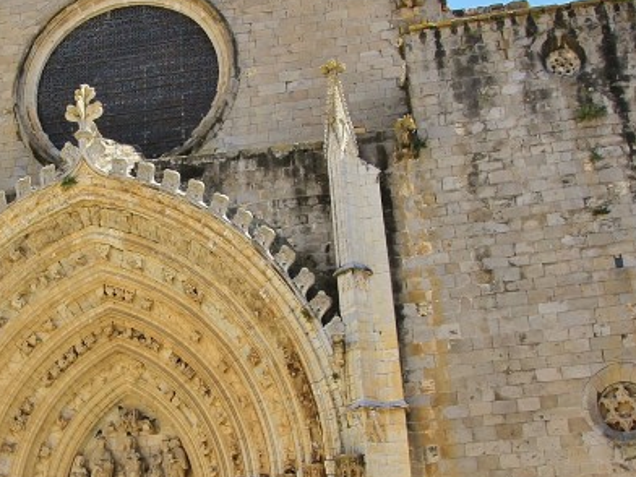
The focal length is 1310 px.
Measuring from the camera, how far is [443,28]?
43.9 ft

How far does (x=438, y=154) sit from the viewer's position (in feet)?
42.3

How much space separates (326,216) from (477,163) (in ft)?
5.01

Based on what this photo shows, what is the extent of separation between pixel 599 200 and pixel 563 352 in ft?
5.00

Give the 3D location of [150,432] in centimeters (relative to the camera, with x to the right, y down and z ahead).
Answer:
(-173, 200, 1342)

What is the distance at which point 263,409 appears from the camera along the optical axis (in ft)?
40.4

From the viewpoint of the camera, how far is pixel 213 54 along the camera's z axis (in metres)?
14.7

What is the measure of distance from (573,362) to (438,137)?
2.56 m

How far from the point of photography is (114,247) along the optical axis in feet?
42.7

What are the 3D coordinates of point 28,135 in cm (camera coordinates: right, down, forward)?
(-324, -116, 1446)

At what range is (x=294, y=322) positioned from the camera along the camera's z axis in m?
12.0

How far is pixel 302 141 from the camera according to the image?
44.4ft

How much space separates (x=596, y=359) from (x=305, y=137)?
3.83 meters

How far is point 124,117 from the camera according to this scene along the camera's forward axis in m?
14.7

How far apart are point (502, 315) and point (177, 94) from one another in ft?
15.3

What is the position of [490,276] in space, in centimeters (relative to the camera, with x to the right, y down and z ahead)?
(157, 35, 1236)

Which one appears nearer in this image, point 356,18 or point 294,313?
point 294,313

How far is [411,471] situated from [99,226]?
3.93 m

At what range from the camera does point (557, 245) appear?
12400 millimetres
